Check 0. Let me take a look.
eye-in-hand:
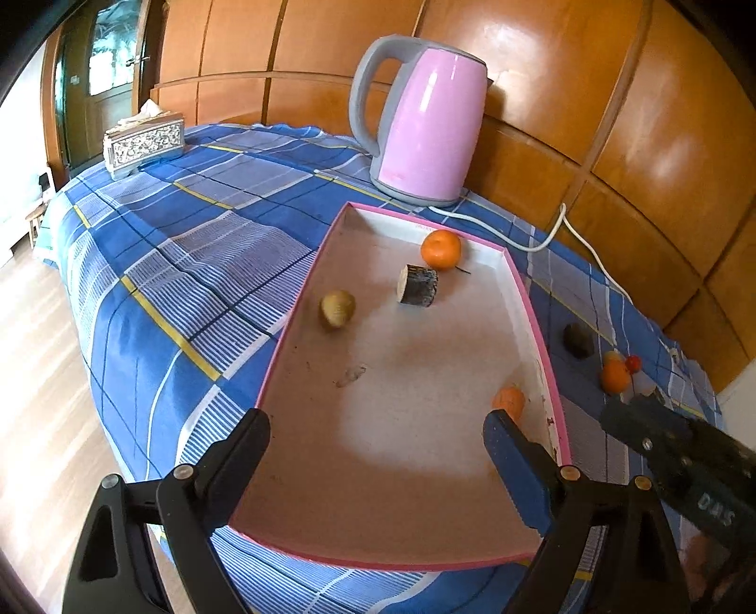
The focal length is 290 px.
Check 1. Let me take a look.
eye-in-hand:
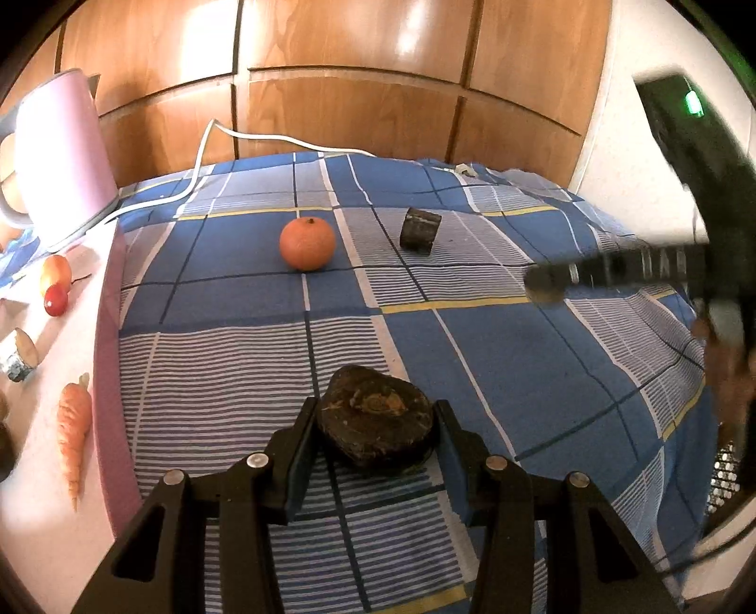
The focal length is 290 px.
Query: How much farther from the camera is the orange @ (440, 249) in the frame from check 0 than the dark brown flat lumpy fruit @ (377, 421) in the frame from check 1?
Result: 16.2 cm
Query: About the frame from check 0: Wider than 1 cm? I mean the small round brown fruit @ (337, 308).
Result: yes
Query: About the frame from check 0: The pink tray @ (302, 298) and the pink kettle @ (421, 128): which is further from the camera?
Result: the pink kettle
